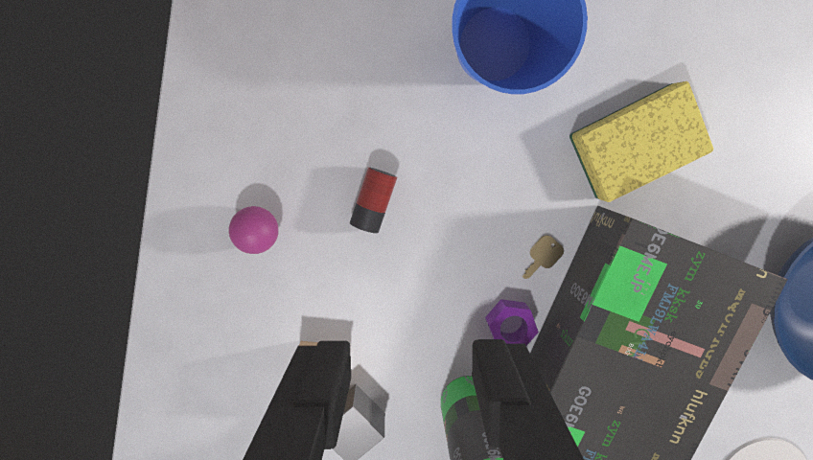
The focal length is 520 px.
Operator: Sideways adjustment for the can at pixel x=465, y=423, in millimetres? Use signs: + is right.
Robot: 44
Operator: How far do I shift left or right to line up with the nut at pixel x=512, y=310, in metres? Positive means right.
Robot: 0.089
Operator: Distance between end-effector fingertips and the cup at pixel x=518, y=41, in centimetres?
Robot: 35.0
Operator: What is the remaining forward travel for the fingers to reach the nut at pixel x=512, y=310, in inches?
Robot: 11.5
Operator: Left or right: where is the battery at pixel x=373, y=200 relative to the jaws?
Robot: left
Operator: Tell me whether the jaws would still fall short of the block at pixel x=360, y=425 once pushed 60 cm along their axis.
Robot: no
